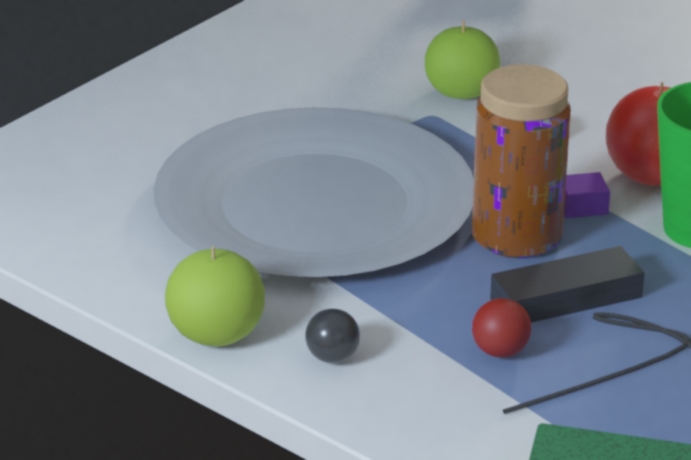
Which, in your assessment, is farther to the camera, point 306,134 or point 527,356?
point 306,134

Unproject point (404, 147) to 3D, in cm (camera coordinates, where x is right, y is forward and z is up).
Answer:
(4.9, 180.8, 6.8)

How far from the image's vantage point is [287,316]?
5.334 ft

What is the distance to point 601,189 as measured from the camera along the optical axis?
173.3cm

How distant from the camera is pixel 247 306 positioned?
1.562m

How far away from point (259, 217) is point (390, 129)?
0.527ft

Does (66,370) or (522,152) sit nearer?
(522,152)

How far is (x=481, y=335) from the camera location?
5.122ft

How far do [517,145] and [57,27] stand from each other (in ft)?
1.509

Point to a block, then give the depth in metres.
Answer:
[571,283], 1.621 metres

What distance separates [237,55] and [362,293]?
395 mm

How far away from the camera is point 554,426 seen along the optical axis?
147.0cm

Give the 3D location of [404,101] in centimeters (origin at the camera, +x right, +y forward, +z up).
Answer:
(5.2, 189.8, 11.2)

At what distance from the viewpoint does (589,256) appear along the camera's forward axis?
5.419 feet

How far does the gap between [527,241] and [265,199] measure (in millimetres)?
221

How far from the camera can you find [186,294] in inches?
61.30

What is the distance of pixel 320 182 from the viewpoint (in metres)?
1.777

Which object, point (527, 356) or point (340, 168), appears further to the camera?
point (340, 168)
